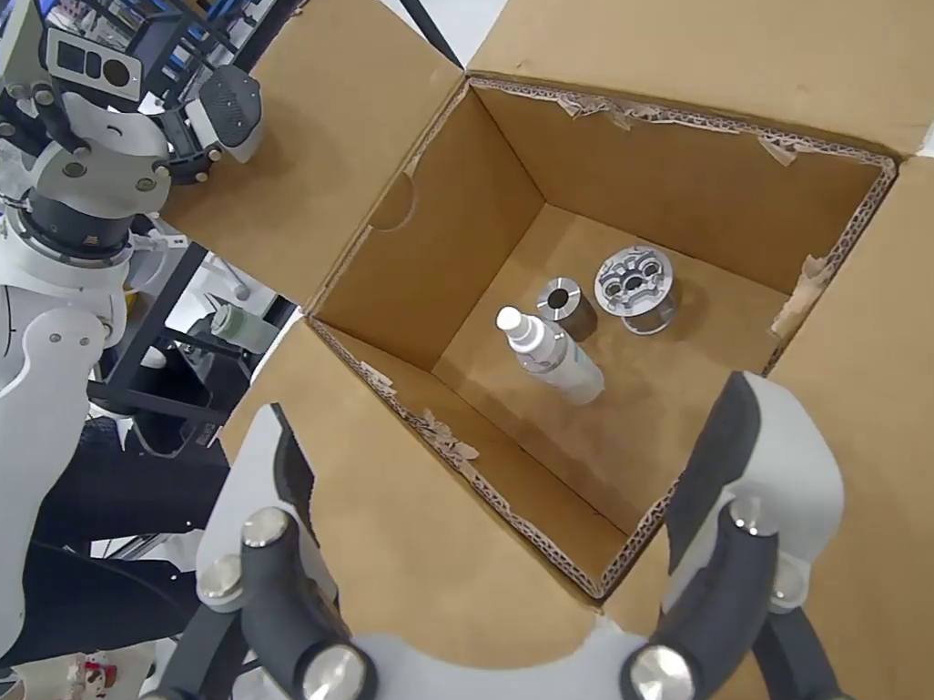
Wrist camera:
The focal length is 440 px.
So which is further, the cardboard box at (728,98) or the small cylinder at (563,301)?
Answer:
The small cylinder is the farther one.
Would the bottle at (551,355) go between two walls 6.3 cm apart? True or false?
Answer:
true
